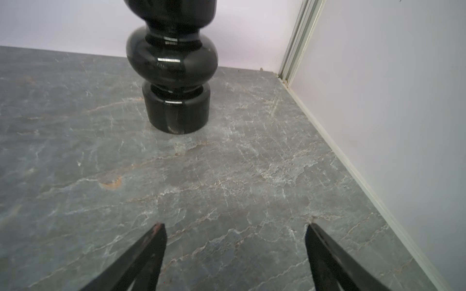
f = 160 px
[request] Going 25 centimetres along the direction the fingers point: short of the black pot located at (x=173, y=76) still? Yes or no?
[reply] no
[request] sideways move needed to align with the black pot located at (x=173, y=76)? Measure in centimeters. Use signs: + is right.
[reply] -6.7
